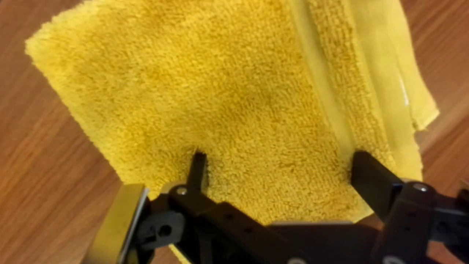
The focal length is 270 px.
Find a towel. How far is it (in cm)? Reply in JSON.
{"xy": [220, 91], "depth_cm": 15.0}
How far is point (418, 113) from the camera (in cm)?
17.7
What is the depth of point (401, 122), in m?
0.153
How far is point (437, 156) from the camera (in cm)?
18.8
